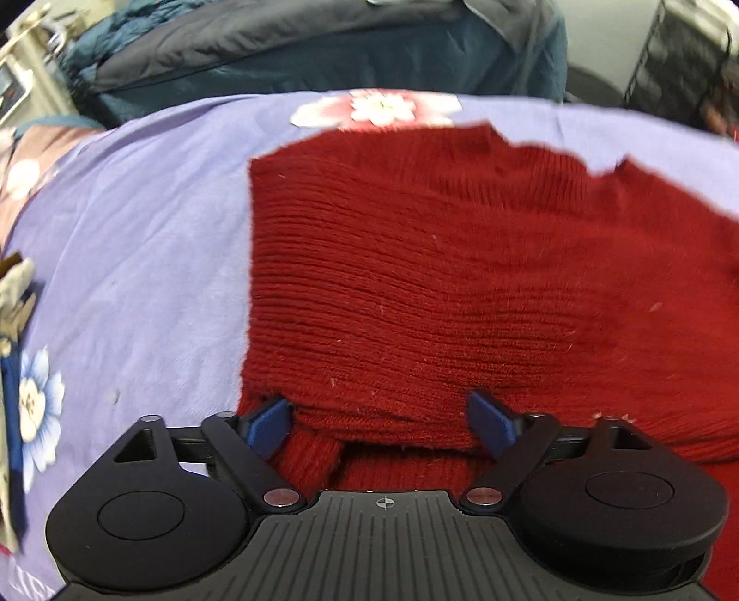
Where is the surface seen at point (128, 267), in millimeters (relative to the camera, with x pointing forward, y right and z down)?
(226, -209, -38)

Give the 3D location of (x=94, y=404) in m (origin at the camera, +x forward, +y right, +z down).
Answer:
(0.180, -0.209, 0.065)

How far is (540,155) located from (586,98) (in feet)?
2.636

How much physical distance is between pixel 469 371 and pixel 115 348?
24.0 centimetres

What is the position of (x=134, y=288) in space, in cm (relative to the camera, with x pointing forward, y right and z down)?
(21.7, -19.2, -2.0)

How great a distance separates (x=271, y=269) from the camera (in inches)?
6.88

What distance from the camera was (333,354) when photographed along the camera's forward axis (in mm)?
154

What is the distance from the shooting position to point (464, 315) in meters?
0.165

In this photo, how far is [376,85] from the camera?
0.640 metres

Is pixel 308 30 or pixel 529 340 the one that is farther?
pixel 308 30

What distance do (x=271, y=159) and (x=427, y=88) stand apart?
0.580 metres

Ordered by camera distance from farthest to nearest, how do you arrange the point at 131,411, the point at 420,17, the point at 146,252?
the point at 420,17 → the point at 146,252 → the point at 131,411

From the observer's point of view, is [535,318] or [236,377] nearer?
[535,318]

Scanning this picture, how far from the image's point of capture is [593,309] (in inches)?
6.25

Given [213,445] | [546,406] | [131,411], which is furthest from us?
[131,411]

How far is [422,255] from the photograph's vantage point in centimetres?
17.9

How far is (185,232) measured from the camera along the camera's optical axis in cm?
23.8

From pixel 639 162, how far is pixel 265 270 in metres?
0.344

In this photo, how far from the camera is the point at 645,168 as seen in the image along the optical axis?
22.3 cm

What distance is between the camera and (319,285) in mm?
165

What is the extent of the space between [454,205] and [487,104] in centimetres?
19.1

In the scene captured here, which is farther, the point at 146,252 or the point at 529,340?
the point at 146,252

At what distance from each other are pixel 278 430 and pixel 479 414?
78 millimetres
